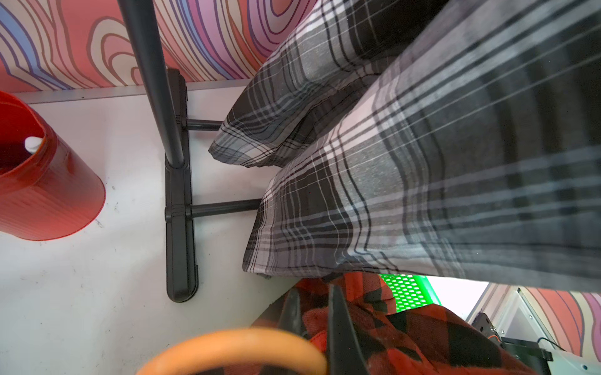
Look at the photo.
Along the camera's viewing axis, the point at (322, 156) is 16 centimetres out.
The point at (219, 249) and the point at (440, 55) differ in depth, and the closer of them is the point at (440, 55).
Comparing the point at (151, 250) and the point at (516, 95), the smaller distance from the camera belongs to the point at (516, 95).
